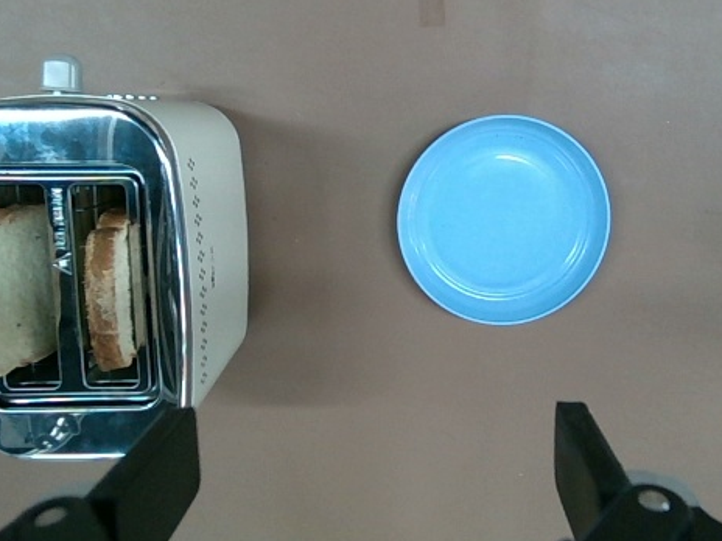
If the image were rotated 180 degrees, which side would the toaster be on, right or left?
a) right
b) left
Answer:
a) right
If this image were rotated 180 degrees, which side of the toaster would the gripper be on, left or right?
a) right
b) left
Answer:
b) left
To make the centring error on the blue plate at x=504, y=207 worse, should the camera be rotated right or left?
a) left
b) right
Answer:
a) left
